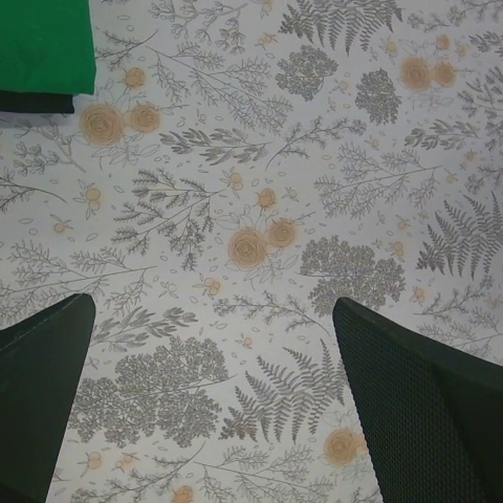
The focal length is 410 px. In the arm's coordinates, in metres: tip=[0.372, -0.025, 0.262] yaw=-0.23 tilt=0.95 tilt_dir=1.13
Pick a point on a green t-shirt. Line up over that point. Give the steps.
Green t-shirt: pixel (20, 46)
Going straight down, the gripper lands at: (140, 286)
Error right in the picture ≈ -0.097 m
Error up in the picture ≈ 0.177 m
Picture right, in the arm's axes = (cos(yaw), sin(yaw)) = (cos(-0.23), sin(-0.23)) = (0.974, -0.228)
Picture up, in the arm's axes = (-sin(yaw), cos(yaw)) = (0.228, 0.974)
Move = error right × picture right + error up × picture up = -0.097 × (0.974, -0.228) + 0.177 × (0.228, 0.974) = (-0.054, 0.195) m
Goal = tip + move = (0.372, -0.025) + (-0.054, 0.195) = (0.318, 0.170) m
Length of the move = √((-0.054)² + 0.195²) = 0.202 m
Lined up already (within 0.02 m)? 0.202 ≥ 0.02, so no
